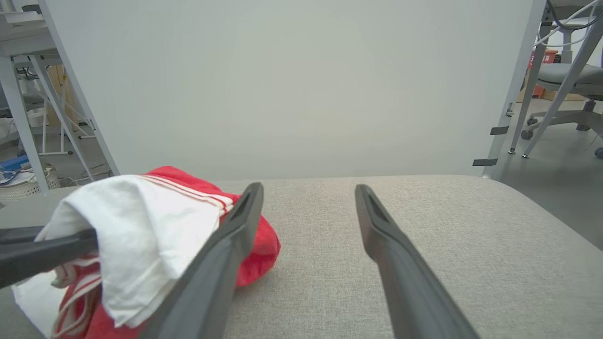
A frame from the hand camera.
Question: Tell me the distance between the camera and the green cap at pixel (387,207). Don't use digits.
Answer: no green cap in view

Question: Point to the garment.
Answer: (155,221)

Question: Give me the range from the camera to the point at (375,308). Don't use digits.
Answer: twenty-one centimetres

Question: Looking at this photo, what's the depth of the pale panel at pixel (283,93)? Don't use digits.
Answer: sixty centimetres

